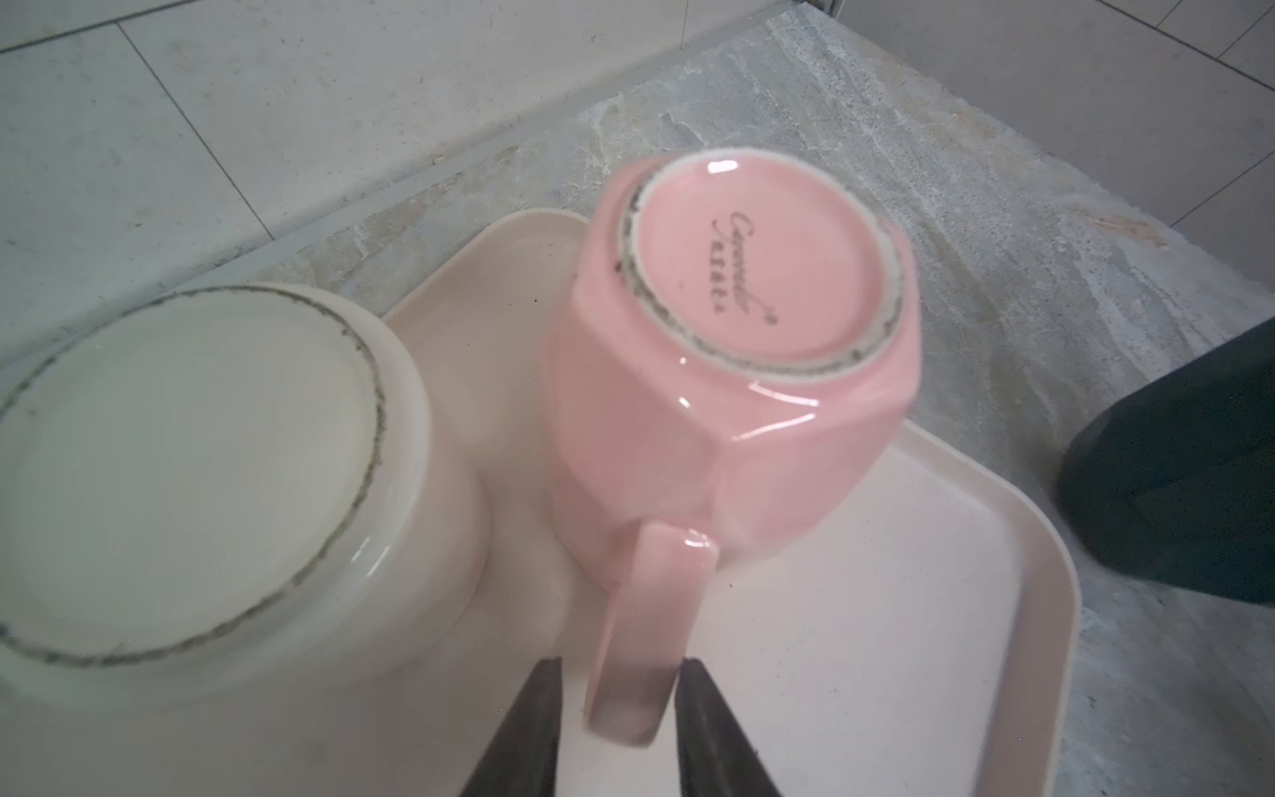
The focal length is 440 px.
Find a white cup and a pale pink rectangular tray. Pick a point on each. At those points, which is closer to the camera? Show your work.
White cup: at (246, 524), depth ~ 7.6 cm
Pale pink rectangular tray: at (883, 649), depth ~ 15.2 cm
Compare the depths: 7.6 < 15.2
Closer: white cup
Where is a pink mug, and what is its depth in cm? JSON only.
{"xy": [732, 344], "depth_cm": 7.5}
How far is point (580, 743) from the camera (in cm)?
13.4
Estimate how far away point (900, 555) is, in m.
0.166
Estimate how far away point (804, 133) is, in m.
0.279
